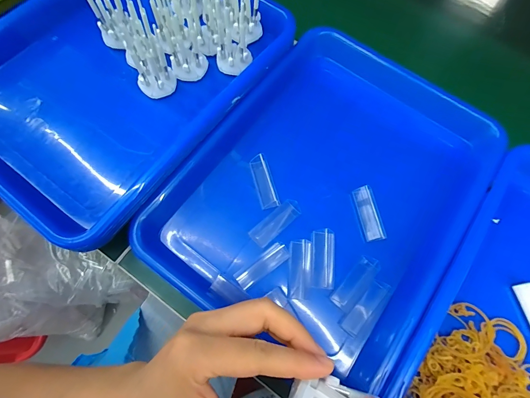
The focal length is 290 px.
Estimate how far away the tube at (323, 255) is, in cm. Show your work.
Edge pixels: (323, 229), (322, 288)
Actual size ≈ 5.6 cm
Size in pixels = sqrt((323 - 322)^2 + (288 - 229)^2) = 59 px
Distance = focal length * actual size / size in pixels = 290 * 5.6 / 59 = 27.5 cm
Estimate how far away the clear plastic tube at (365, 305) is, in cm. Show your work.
Edge pixels: (389, 285), (348, 333)
Actual size ≈ 5.6 cm
Size in pixels = sqrt((389 - 348)^2 + (333 - 285)^2) = 63 px
Distance = focal length * actual size / size in pixels = 290 * 5.6 / 63 = 25.8 cm
